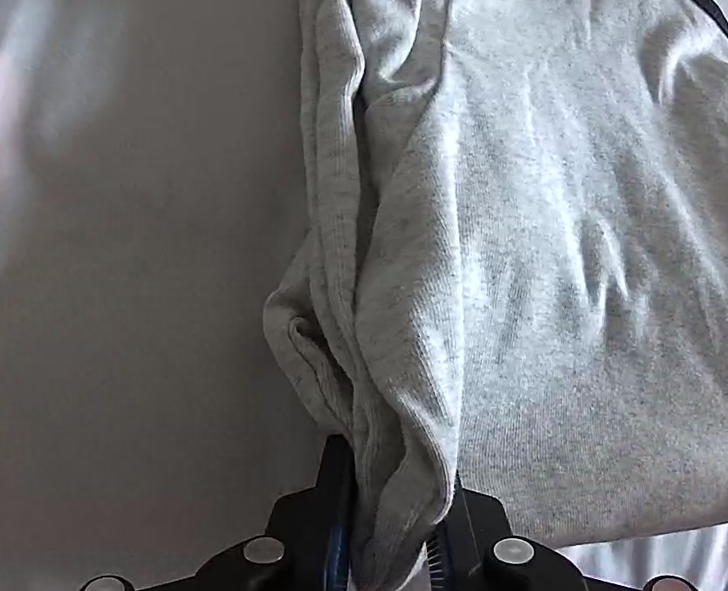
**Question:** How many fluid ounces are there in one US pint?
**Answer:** There are 16 US fluid ounces in one US pint.

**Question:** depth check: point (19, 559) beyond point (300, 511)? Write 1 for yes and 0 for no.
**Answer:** 1

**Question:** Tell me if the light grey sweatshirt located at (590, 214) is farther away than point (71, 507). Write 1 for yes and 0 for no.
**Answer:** 1

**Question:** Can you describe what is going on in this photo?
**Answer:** A black gripper at the bottom of the view is holding a bunched edge of light grey, heathered fabric that looks like a garment. The rest of the fabric spreads out to the right with soft creases, and a plain, darker grey-brown surface fills the left side.

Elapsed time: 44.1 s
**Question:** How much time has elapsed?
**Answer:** 44.1 s

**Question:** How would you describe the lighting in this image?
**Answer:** Soft and uneven, dimmer on the left

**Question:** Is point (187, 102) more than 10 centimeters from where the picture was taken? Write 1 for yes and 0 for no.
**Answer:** 1

